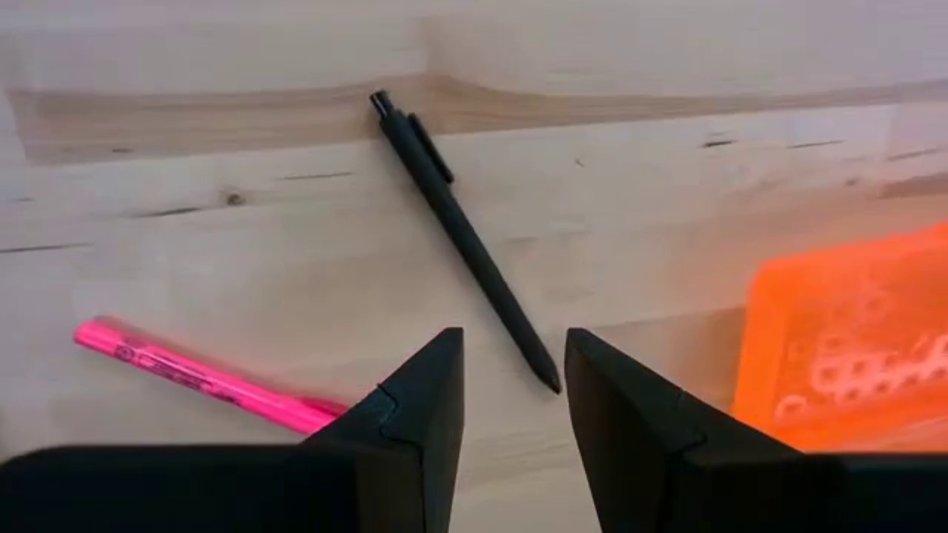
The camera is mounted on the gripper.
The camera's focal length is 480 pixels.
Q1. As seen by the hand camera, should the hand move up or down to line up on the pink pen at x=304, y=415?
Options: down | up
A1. down

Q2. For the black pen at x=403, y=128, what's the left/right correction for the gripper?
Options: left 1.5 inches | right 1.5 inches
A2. left 1.5 inches

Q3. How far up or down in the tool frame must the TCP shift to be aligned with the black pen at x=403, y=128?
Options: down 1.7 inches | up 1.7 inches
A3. up 1.7 inches

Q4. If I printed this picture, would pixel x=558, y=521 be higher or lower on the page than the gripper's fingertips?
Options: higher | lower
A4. lower

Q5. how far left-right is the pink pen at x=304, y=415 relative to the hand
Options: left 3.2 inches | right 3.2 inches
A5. left 3.2 inches

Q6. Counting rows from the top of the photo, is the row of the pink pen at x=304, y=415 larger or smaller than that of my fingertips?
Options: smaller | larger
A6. larger

